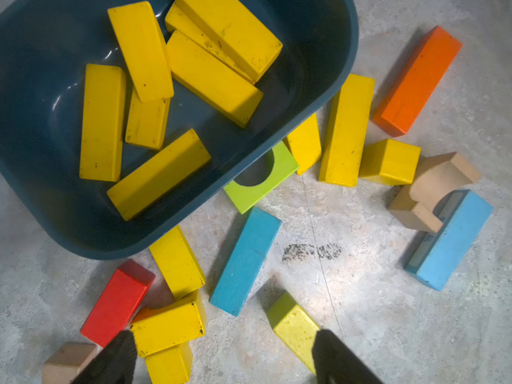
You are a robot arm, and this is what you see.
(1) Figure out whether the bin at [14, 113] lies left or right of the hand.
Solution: Left.
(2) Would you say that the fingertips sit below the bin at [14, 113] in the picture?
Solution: Yes.
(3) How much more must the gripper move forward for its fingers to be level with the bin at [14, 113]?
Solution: 121mm.
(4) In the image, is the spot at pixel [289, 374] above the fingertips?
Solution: No.
